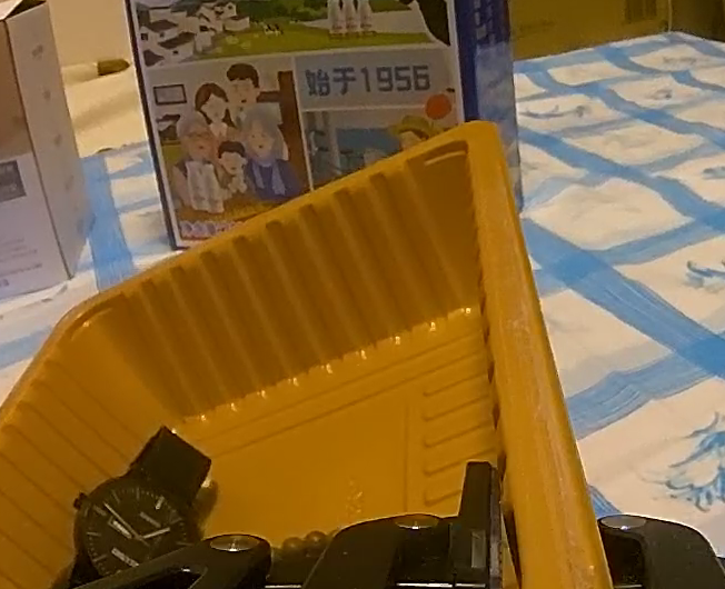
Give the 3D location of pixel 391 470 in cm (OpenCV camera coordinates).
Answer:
(0.8, 5.5, 25.9)

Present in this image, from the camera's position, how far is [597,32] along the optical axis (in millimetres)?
960

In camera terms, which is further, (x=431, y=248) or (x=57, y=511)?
(x=431, y=248)

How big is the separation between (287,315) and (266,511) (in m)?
0.099

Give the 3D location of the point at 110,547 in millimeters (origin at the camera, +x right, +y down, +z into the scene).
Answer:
(-80, 77, 241)

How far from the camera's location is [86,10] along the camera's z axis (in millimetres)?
1224

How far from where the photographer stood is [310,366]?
1.151 feet

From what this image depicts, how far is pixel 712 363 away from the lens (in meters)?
0.339

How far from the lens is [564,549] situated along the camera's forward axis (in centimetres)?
9.7

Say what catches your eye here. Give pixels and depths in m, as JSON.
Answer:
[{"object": "watch", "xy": [132, 522], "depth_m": 0.249}, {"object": "tray", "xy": [291, 318], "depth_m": 0.347}]

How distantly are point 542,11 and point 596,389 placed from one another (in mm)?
703

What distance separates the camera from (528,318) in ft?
0.517

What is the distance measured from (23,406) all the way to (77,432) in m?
0.028

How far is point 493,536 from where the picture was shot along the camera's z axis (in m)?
0.103

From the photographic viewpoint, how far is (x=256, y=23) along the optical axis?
18.25 inches

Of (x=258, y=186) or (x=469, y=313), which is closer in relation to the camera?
(x=469, y=313)

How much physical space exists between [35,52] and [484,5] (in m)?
0.305
